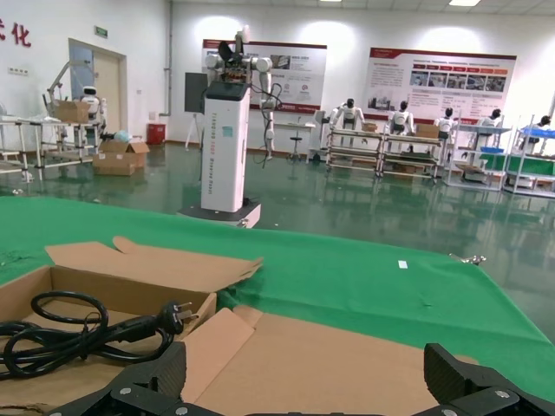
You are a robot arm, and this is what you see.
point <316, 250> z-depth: 0.738 meters
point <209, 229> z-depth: 0.809 meters
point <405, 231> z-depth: 3.375 meters
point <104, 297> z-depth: 0.477 meters
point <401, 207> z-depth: 4.175 meters
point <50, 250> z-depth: 0.544 meters
